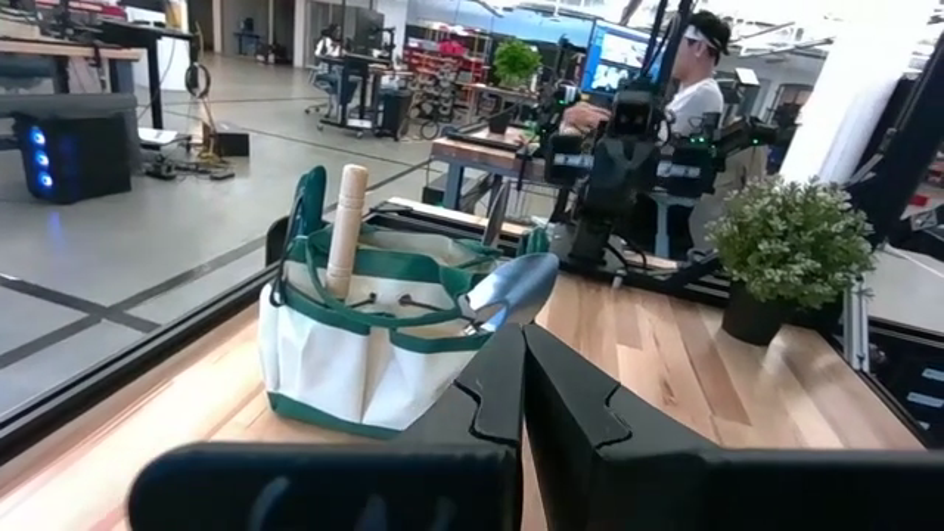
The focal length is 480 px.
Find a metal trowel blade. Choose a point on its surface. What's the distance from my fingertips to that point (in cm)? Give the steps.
Where the fingertips would meet: pixel (519, 353), depth ≈ 11.0 cm
Metal trowel blade: pixel (512, 289), depth ≈ 36.0 cm
Forward = object depth − fingertip depth = 36.0 − 11.0 = 25.0 cm
Right of the fingertips ≈ 1.8 cm
Down from the fingertips ≈ -0.4 cm
Total distance = √(forward² + right² + down²) = √(25.0² + 1.8² + (-0.4)²) = 25.1 cm
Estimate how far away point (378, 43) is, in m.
5.09
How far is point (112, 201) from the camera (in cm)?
294.3
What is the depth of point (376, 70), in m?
5.15
